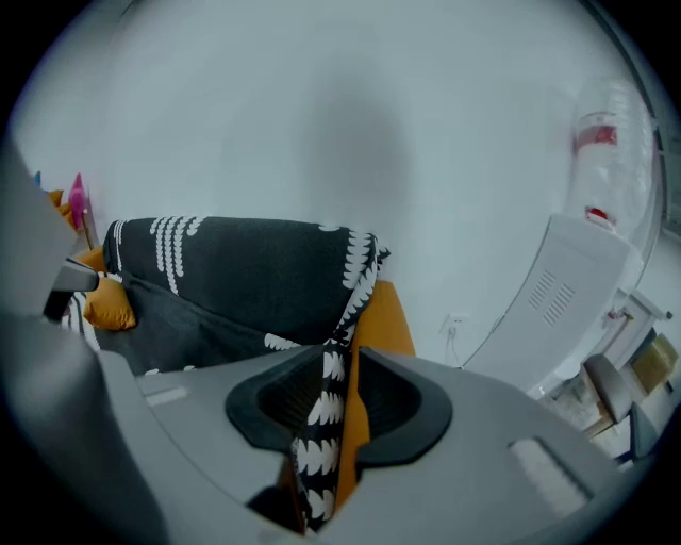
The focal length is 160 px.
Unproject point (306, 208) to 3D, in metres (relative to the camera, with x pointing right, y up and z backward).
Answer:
(-0.085, 0.139, -0.352)

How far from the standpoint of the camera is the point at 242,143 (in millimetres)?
290

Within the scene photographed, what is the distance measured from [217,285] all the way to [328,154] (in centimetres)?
41.2

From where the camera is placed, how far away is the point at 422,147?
268 millimetres

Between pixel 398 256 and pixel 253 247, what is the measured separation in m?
0.339

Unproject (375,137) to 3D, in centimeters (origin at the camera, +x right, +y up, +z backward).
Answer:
(6.2, 26.5, -27.2)

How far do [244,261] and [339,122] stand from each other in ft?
1.199

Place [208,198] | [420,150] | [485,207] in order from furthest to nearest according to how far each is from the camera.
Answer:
[208,198], [485,207], [420,150]

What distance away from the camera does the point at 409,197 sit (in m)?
0.319

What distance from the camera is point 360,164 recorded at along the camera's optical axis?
30.1 centimetres

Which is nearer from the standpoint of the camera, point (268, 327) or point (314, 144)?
point (314, 144)

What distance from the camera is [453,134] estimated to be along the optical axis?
24.3 cm

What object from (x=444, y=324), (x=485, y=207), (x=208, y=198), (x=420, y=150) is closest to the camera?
(x=420, y=150)

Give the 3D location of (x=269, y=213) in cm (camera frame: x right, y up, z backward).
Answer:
(-18.2, 13.5, -36.3)

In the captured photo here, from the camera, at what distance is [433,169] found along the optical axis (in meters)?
0.286

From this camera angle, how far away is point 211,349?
0.307 m

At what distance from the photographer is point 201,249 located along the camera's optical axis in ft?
1.123

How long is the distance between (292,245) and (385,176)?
0.804ft

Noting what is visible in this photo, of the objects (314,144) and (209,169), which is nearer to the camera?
(314,144)

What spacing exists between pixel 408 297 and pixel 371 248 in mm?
204

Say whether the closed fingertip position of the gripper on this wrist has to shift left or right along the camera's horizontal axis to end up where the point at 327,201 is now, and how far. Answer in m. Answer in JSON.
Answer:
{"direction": "left", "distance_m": 0.031}

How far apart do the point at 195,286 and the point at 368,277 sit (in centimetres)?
47.8

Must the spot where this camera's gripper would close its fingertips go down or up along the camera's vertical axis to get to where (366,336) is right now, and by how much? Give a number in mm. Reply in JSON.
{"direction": "down", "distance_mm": 61}

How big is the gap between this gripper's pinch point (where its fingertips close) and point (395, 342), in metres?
0.163

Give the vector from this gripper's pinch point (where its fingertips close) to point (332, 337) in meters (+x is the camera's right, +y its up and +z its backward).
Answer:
(-0.019, -0.099, -0.232)

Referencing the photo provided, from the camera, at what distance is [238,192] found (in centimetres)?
34.4

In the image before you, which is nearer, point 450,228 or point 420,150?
point 420,150
